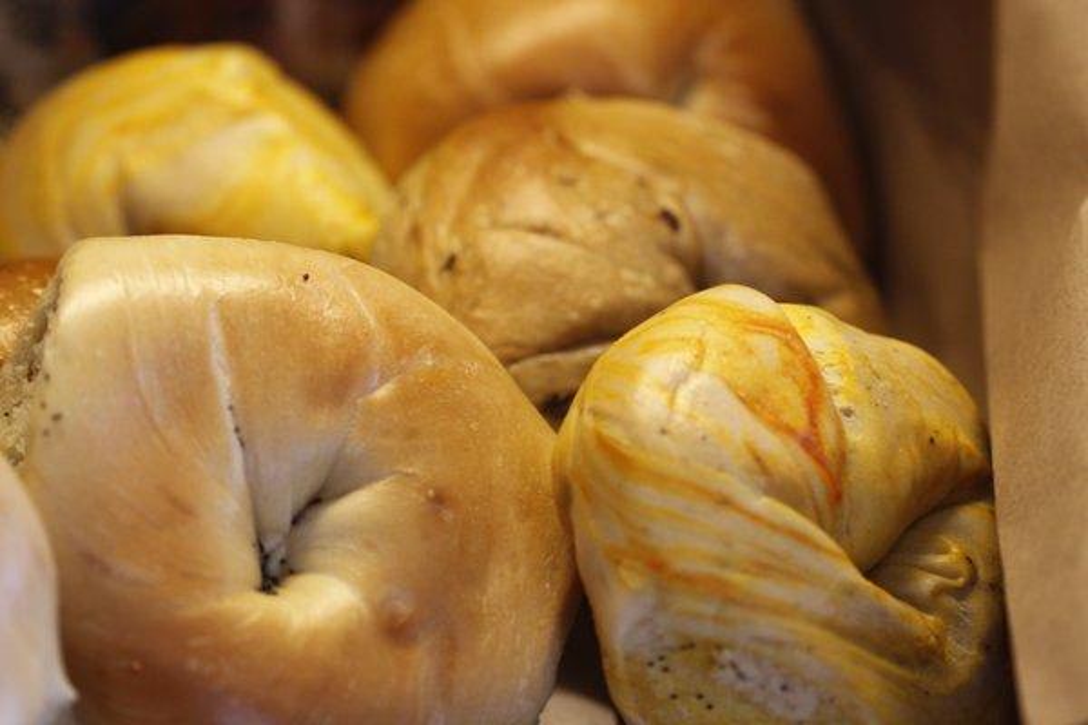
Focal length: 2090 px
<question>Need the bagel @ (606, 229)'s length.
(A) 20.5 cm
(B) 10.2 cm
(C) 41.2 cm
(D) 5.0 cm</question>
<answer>(B)</answer>
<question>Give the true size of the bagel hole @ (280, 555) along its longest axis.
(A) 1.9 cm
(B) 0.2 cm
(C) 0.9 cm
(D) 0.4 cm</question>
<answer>(A)</answer>
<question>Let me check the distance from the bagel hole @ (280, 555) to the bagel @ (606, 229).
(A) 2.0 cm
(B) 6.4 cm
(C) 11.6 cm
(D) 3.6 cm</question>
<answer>(C)</answer>
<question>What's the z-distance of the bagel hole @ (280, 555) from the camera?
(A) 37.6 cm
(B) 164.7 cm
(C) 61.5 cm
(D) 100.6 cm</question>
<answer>(A)</answer>
